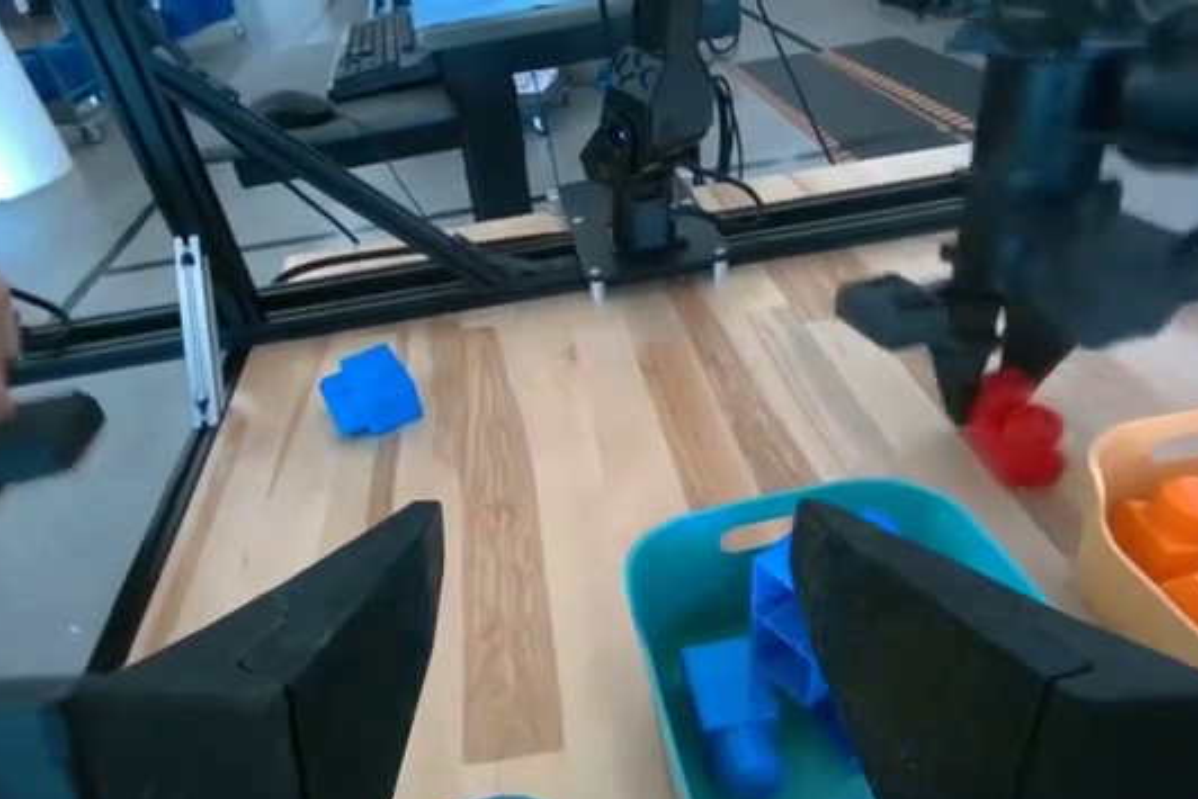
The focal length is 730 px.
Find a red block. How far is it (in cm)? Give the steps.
Pixel: (1014, 426)
Opposite edges: (980, 391), (1056, 480)
Size in the image = sqrt((1056 - 980)^2 + (480 - 391)^2) = 117 px
Actual size ≈ 6.3 cm
Distance = focal length * actual size / size in the image = 730 * 6.3 / 117 = 39.3 cm
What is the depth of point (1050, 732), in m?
0.057
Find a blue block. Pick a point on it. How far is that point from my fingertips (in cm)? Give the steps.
Where the fingertips would meet: at (621, 532), depth ≈ 10.9 cm
Blue block: at (368, 392), depth ≈ 50.9 cm
Ahead = object depth - fingertip depth = 50.9 - 10.9 = 40.0 cm
Right of the fingertips ≈ -13.9 cm
Down from the fingertips ≈ -3.0 cm
Straight-line distance = sqrt(ahead^2 + right^2 + down^2) = sqrt(40.0^2 + (-13.9)^2 + (-3.0)^2) = 42.5 cm
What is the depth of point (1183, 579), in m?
0.288
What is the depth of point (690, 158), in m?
0.576
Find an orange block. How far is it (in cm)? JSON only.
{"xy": [1174, 530], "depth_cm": 30.9}
